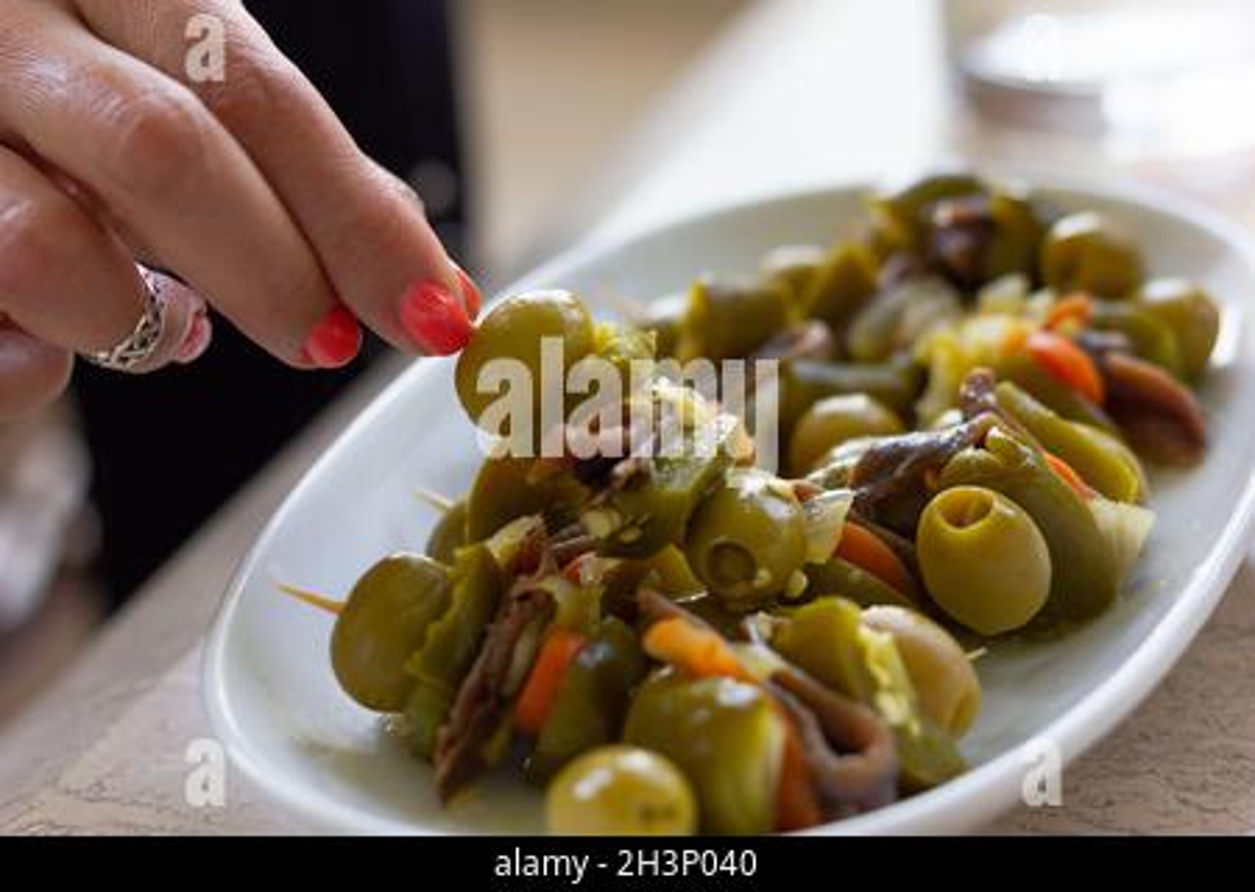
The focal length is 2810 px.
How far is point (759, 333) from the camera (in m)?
0.496
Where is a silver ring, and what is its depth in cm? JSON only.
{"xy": [138, 338], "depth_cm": 40.4}
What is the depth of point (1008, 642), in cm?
41.2
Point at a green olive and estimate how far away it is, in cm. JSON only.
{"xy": [386, 628], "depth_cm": 39.5}
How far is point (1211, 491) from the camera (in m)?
0.441
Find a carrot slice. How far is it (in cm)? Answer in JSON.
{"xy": [796, 787], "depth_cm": 36.0}
